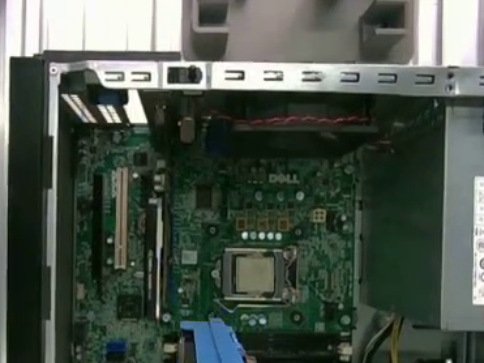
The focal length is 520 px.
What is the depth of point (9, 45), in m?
0.471
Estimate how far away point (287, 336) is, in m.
0.454
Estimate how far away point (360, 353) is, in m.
0.465
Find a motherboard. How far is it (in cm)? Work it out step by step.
Location: (192, 234)
Edge pixels: (76, 264), (354, 271)
Span in the image = √((354 − 76)² + (271 − 264)²) = 278 px
Actual span ≈ 24.6 cm
Depth = focal length × actual span / span in the image = 520 × 24.6 / 278 = 46.0 cm
